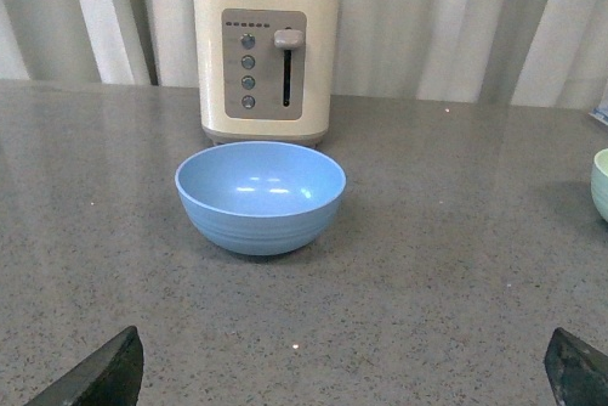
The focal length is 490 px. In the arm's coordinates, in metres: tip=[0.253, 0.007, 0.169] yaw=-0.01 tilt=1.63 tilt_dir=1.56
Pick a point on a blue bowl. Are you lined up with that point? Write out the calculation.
Blue bowl: pixel (261, 198)
Spot straight below the gripper: below the picture
Gap right in the picture: about -0.035 m
Gap up in the picture: about 0.327 m
Picture right, in the arm's axes = (cos(yaw), sin(yaw)) = (cos(-0.01), sin(-0.01)) = (1.000, -0.010)
Picture up, in the arm's axes = (-sin(yaw), cos(yaw)) = (0.010, 1.000)
Move = gap right * picture right + gap up * picture up = -0.035 * (1.000, -0.010) + 0.327 * (0.010, 1.000) = (-0.032, 0.327) m
New position = tip + move = (0.253, 0.007) + (-0.032, 0.327) = (0.221, 0.334) m
Distance to move = sqrt((-0.032)^2 + 0.327^2) = 0.329 m
Lined up (within 0.02 m)? 0.329 >= 0.02, so no
